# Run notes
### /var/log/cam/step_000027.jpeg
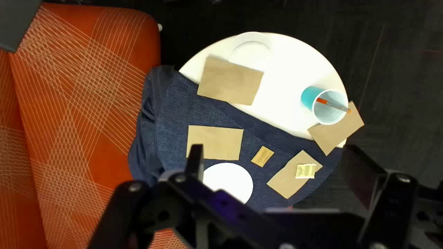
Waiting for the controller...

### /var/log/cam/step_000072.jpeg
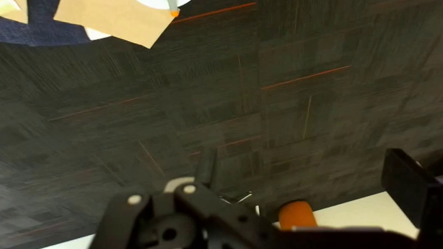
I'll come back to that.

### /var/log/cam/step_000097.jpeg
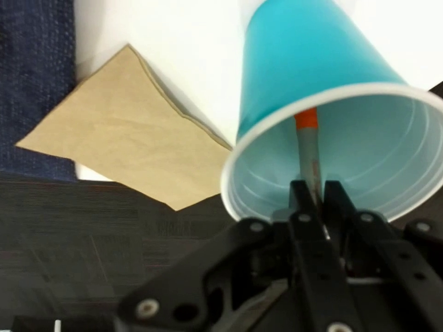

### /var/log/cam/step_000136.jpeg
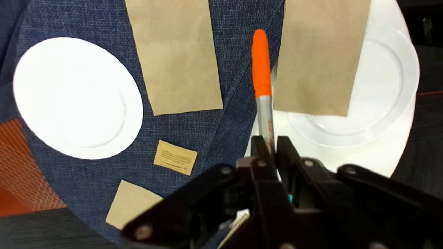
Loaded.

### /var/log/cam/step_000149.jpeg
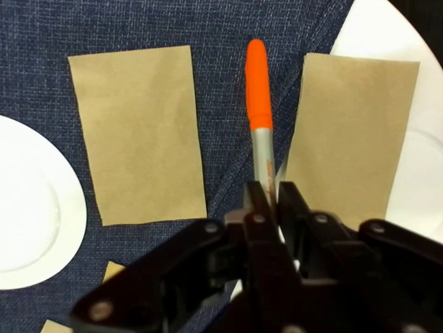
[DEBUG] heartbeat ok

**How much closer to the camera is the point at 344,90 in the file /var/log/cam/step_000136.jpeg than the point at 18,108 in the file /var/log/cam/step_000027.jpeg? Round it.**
23 in

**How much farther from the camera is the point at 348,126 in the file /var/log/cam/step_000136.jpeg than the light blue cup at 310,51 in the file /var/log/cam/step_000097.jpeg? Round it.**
10 in

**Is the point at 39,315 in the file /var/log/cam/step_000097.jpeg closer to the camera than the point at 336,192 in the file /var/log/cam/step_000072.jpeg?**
yes

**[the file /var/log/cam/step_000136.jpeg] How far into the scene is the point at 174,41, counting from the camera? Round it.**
13 in

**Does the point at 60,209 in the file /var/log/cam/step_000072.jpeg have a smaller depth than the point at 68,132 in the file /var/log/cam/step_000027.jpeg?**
no

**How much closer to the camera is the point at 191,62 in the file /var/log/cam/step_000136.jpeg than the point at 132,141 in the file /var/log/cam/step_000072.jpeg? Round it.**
69 in

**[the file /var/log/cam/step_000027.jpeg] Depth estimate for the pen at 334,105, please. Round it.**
26 in

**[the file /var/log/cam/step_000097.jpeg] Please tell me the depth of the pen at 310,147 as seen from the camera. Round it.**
7 in

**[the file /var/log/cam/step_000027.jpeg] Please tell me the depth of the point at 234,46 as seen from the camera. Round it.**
27 in

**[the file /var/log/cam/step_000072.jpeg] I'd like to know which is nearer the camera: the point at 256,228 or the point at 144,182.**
the point at 256,228

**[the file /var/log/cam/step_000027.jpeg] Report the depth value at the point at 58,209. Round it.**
44 in

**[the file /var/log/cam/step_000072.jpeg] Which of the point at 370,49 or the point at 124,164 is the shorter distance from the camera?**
the point at 370,49

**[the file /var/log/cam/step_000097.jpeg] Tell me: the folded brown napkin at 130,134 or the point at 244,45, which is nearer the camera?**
the point at 244,45

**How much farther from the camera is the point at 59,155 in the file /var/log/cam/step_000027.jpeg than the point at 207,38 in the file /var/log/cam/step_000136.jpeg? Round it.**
27 in

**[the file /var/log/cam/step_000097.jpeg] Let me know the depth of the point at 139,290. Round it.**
4 in

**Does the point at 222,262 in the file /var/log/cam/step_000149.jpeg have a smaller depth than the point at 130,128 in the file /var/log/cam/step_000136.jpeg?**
yes

